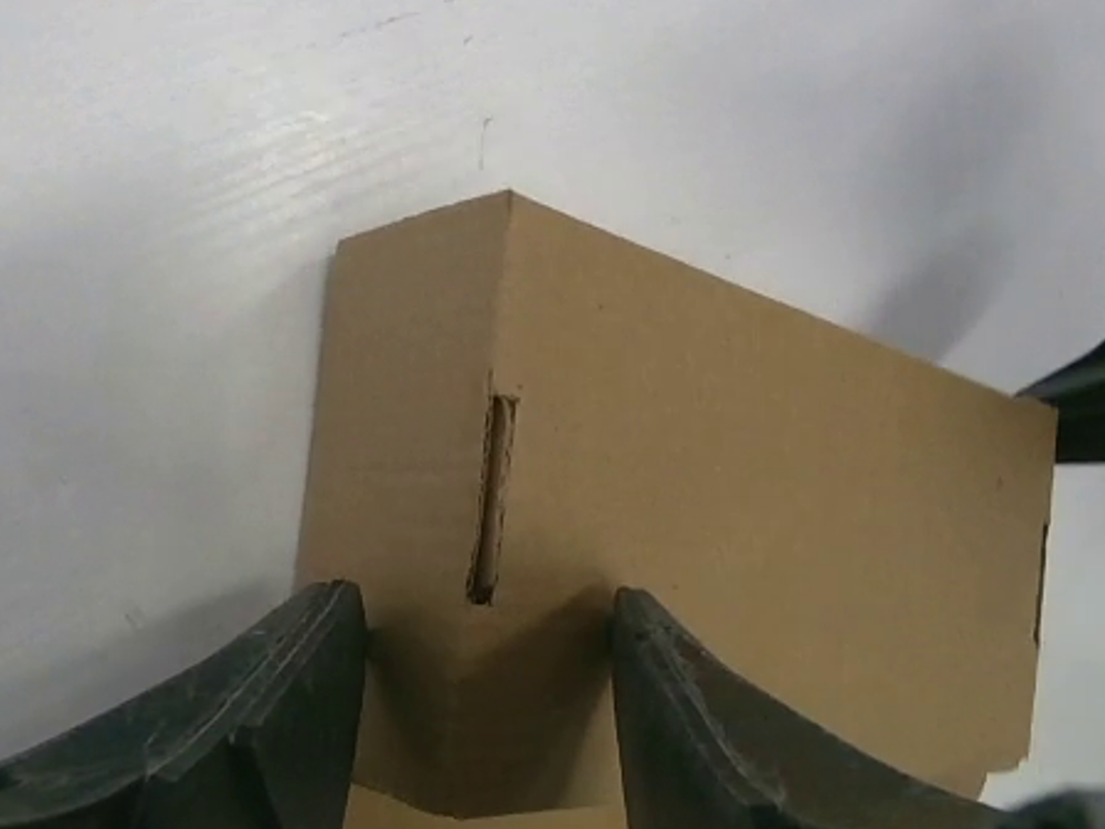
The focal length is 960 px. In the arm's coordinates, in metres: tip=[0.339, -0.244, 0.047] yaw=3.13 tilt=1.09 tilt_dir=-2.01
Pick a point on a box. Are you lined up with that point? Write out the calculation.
Box: at (566, 418)
Spot straight below the gripper: (481, 595)
Offset right in the image ≈ 0.007 m
Offset up in the image ≈ 0.026 m
Image right, in the arm's axes = (cos(yaw), sin(yaw)) = (cos(3.13), sin(3.13)) = (-1.000, 0.012)
Image up, in the arm's axes = (-sin(yaw), cos(yaw)) = (-0.012, -1.000)
Move = offset right × image right + offset up × image up = 0.007 × (-1.000, 0.012) + 0.026 × (-0.012, -1.000) = (-0.007, -0.026) m
Target = tip + move = (0.339, -0.244) + (-0.007, -0.026) = (0.332, -0.270) m
Length of the move = √((-0.007)² + (-0.026)²) = 0.027 m
Lined up (within 0.02 m)? 0.027 ≥ 0.02, so no
